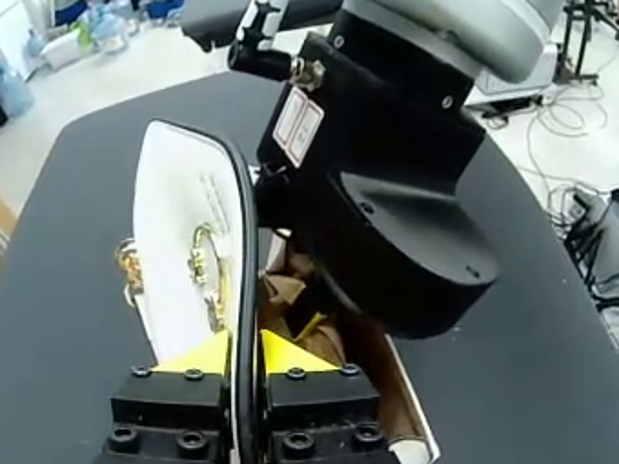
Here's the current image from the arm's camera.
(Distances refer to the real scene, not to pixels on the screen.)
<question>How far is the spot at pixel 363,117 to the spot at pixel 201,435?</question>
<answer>roughly 10.4 centimeters</answer>
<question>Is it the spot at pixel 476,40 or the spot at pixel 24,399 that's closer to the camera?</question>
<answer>The spot at pixel 476,40 is in front.</answer>
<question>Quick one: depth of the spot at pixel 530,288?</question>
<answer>32.9 centimeters.</answer>
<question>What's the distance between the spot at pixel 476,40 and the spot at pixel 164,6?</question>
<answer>Somewhere around 432.0 centimeters.</answer>
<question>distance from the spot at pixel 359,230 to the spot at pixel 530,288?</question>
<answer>About 29.7 centimeters, straight-line.</answer>
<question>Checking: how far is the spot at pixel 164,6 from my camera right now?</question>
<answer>Its depth is about 338.7 centimeters.</answer>
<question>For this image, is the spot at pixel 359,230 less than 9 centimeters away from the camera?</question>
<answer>no</answer>
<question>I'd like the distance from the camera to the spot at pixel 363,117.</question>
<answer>It's 12.2 centimeters away.</answer>
